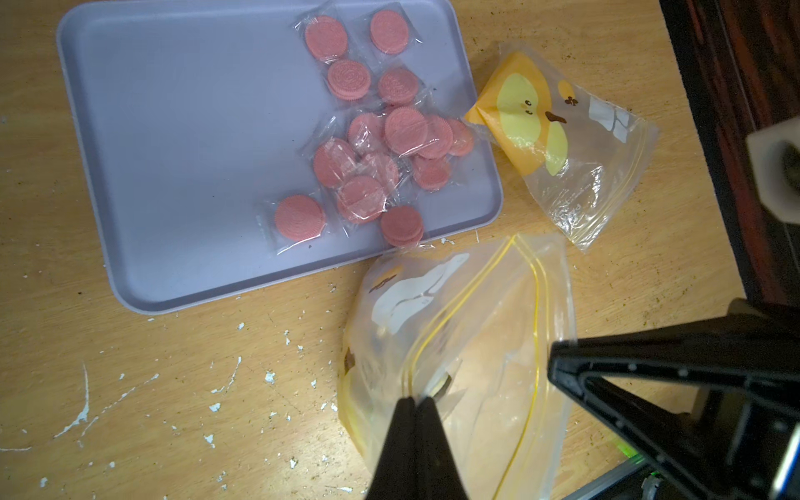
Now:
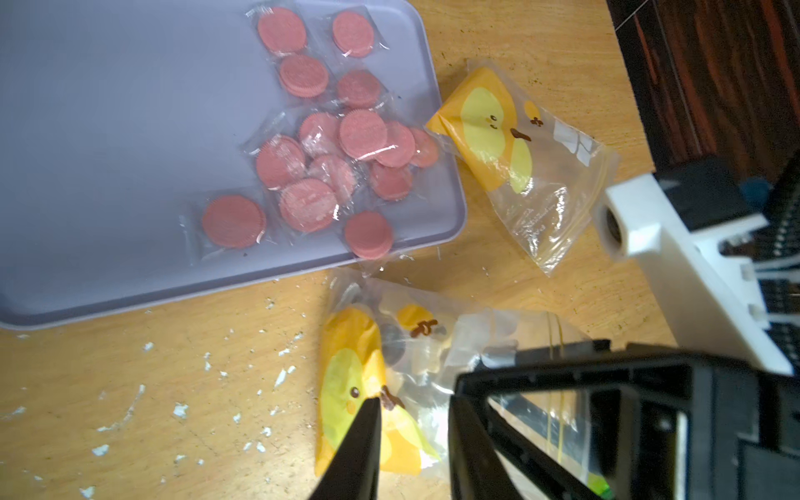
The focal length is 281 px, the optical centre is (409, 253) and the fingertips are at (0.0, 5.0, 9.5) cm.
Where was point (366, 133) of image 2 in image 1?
[408, 130]
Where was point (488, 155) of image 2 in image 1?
[524, 140]
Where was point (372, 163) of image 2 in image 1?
[414, 156]
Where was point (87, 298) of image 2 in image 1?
[194, 287]
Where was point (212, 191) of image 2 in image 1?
[280, 192]
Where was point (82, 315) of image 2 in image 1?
[192, 302]
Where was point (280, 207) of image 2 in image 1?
[337, 203]
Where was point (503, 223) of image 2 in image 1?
[538, 204]
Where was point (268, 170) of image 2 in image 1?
[324, 171]
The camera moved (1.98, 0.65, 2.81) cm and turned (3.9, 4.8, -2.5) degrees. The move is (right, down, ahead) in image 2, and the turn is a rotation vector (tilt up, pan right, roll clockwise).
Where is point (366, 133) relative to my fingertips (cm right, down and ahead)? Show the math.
Same point in image 1: (408, 130)
Lens distortion: small
Corrected for the turn = (408, 130) rotated by (-3.9, -4.8, 2.5) degrees = (390, 151)
Shift in x = 390 - 366 = 24 px
Pixels from centre = 390 - 409 = -19 px
Depth = (focal length × move right - pixels from centre × move ahead) / shift = (281 × 1.98 - (-19) × 2.81) / 24 = (556.38 - (-53.39)) / 24 = 609.77 / 24 = 25.4 cm
Right of the camera ≈ -3.9 cm
Down from the camera ≈ -10.2 cm
Offset = (right, down, depth) - fingertips = (-3.9, -10.2, 25.4) - (0.0, 5.0, 9.5) = (-3.9, -15.2, 15.9) cm
Between the fingers? no
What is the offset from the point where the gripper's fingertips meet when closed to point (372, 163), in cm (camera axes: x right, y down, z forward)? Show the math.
Same point in image 1: (414, 156)
Lens distortion: small
Corrected for the turn = (414, 156) rotated by (-3.9, -4.8, 2.5) degrees = (394, 177)
Shift in x = 394 - 372 = 22 px
Pixels from centre = 394 - 409 = -15 px
Depth = (focal length × move right - pixels from centre × move ahead) / shift = (281 × 1.98 - (-15) × 2.81) / 22 = (556.38 - (-42.15)) / 22 = 598.53 / 22 = 27.2 cm
Right of the camera ≈ -3.6 cm
Down from the camera ≈ -8.2 cm
Offset = (right, down, depth) - fingertips = (-3.6, -8.2, 27.2) - (0.0, 5.0, 9.5) = (-3.6, -13.2, 17.7) cm
Between the fingers? no
